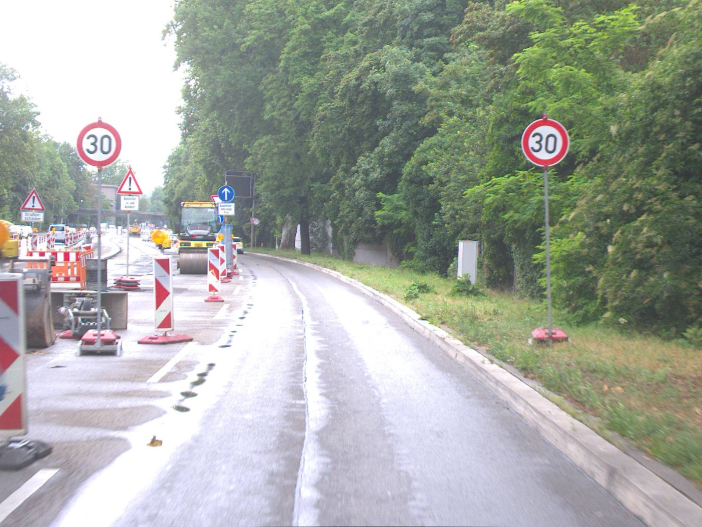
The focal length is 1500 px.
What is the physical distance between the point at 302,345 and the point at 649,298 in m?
5.36

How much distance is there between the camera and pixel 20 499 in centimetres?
865

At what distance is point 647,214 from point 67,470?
615 inches

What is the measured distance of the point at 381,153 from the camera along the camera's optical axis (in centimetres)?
6915

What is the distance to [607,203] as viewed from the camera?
78.9 ft

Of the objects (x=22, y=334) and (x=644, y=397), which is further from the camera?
(x=644, y=397)

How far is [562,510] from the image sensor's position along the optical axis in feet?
28.3

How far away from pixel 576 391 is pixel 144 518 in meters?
6.29

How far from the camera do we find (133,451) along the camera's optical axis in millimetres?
10599

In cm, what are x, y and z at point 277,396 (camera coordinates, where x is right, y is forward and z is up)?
(-70, 1443, -127)

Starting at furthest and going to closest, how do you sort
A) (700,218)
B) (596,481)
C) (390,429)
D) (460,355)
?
(700,218)
(460,355)
(390,429)
(596,481)

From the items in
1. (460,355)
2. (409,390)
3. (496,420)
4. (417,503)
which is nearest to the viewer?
(417,503)

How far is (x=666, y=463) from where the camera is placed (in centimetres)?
956

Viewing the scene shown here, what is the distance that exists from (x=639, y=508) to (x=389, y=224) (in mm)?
58349

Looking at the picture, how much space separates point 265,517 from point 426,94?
200 ft

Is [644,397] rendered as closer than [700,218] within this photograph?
Yes

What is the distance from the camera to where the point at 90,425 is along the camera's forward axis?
474 inches

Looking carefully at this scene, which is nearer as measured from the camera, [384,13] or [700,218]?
[700,218]

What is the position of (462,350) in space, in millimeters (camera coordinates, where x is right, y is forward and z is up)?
(1467, 19704, -1136)

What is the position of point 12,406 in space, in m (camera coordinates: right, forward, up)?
(-2.27, 10.13, -0.95)

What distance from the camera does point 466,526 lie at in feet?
26.3

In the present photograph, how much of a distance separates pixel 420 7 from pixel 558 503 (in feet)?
190

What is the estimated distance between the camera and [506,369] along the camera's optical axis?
1604 centimetres
